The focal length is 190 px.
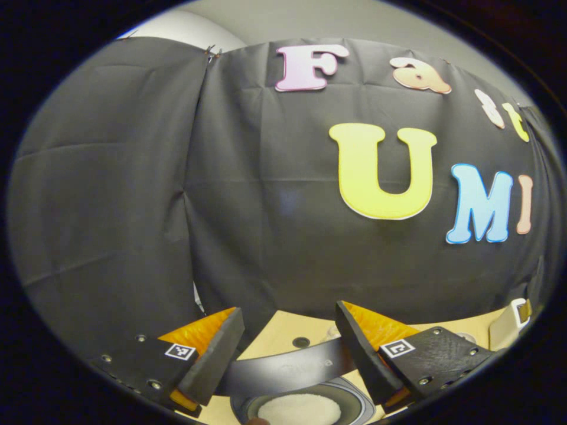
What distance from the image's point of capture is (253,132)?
2.075 feet

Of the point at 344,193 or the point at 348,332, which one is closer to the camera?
the point at 348,332

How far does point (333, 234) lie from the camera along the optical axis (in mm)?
599

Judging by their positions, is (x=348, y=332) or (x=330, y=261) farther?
(x=330, y=261)

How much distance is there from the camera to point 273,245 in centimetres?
66.8

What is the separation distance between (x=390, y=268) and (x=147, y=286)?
0.85 m

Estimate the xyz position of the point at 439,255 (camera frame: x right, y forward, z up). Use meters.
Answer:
(0.559, 0.485, -0.173)

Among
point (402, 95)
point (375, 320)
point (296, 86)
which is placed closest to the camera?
point (375, 320)

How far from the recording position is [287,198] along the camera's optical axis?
0.63 meters

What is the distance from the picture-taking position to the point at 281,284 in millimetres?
688

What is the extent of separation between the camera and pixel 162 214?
0.57 metres

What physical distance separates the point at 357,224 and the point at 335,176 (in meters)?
0.19

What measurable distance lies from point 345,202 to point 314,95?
0.45 meters

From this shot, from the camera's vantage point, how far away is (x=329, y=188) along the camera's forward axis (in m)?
0.59

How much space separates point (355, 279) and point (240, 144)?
2.268ft

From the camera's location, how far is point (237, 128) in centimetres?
63.7

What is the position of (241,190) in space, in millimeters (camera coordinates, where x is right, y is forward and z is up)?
(-146, 643, 88)
